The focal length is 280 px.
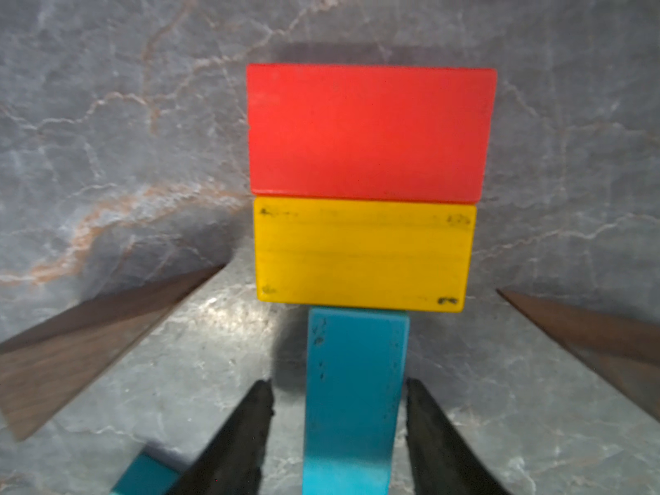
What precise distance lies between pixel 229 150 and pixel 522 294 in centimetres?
10.2

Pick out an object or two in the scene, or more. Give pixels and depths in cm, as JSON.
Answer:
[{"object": "teal bar", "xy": [354, 386], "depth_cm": 8.5}, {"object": "red block", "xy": [369, 133], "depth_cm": 7.0}, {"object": "yellow block", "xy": [363, 253], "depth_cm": 7.6}]

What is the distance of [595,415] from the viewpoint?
0.100 m

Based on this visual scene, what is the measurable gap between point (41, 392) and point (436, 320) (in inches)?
4.52

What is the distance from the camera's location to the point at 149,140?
86 mm

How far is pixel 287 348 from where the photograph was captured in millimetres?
100

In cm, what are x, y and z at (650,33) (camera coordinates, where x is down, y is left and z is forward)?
(-5.4, -8.6, 7.3)

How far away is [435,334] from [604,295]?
0.055 metres

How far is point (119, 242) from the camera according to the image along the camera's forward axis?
0.308 ft

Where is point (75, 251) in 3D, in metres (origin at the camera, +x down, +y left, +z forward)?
(0.001, 0.087, 0.096)

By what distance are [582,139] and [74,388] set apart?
0.507 ft

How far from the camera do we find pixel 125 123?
0.279ft

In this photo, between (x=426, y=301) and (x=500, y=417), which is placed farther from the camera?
(x=500, y=417)

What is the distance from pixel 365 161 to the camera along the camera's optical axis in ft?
0.233

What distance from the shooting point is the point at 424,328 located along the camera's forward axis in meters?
0.095

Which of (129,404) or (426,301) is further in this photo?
(129,404)

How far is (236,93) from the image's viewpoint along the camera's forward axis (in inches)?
3.21
